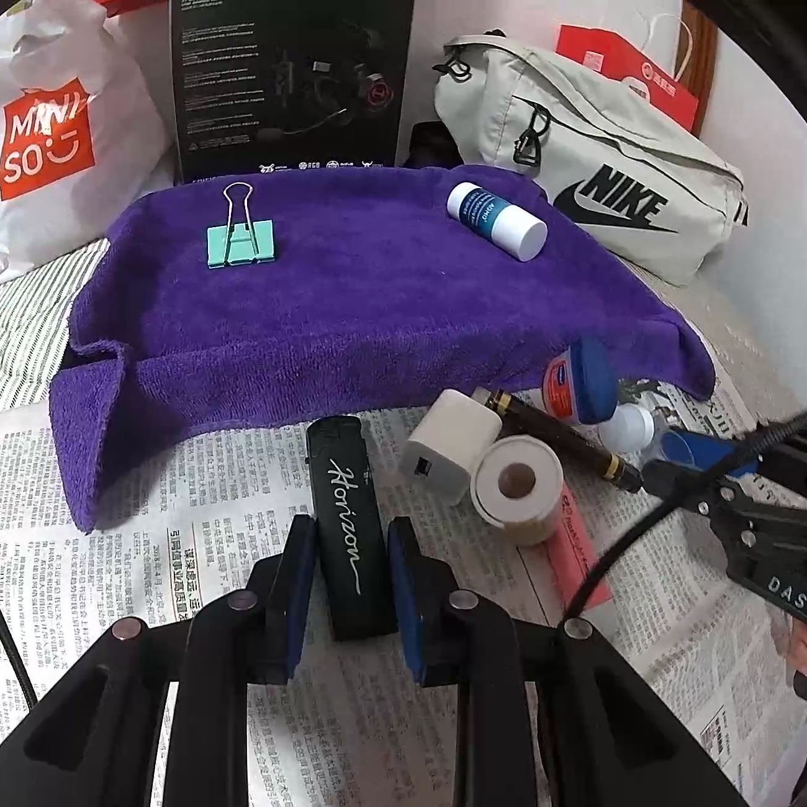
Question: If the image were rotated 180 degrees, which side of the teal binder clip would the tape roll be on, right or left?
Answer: left

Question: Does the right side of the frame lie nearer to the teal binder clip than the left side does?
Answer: no

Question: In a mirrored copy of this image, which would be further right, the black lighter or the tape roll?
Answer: the black lighter

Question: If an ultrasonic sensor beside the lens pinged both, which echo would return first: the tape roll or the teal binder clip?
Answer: the tape roll

